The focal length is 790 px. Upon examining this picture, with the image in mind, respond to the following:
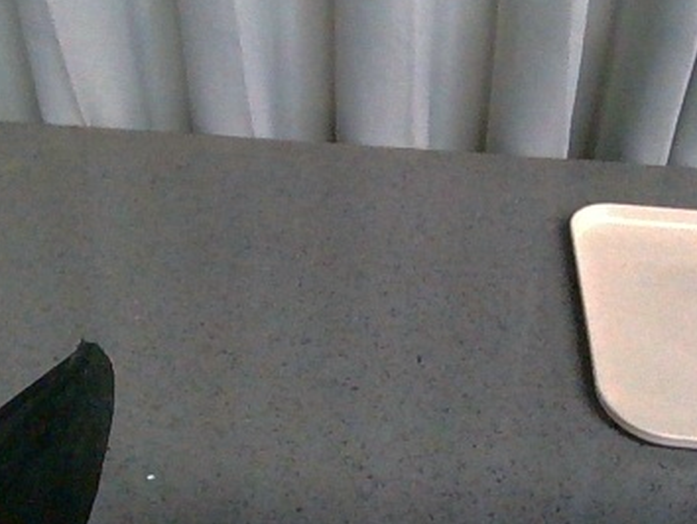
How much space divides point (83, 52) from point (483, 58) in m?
0.334

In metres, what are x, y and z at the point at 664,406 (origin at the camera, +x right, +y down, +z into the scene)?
(0.169, 0.077, 0.424)

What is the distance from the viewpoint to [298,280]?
0.520 m

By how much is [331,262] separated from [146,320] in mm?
129

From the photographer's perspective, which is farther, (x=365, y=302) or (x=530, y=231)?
(x=530, y=231)

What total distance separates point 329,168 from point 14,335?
0.291m

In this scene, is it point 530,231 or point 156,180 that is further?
point 156,180

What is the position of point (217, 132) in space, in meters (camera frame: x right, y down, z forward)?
(-0.116, -0.115, 0.695)

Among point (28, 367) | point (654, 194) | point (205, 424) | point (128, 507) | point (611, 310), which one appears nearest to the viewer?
point (128, 507)

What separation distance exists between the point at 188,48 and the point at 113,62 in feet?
0.252

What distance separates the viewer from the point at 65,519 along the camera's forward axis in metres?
0.090

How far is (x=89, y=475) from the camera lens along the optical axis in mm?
95

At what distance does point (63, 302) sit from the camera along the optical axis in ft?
1.628

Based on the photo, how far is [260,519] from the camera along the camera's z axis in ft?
1.201

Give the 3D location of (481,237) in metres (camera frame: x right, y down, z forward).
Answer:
(0.096, -0.018, 0.569)

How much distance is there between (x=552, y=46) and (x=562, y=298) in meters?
0.210

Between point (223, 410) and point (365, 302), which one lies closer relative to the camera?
point (223, 410)

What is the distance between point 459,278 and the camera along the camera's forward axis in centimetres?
52.5

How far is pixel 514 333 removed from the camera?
1.565 feet

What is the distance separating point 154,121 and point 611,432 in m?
0.495

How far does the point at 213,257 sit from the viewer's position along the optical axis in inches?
21.28

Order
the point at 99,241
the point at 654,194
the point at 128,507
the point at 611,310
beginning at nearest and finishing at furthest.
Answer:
1. the point at 128,507
2. the point at 611,310
3. the point at 99,241
4. the point at 654,194

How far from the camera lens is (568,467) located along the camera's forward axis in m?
0.393
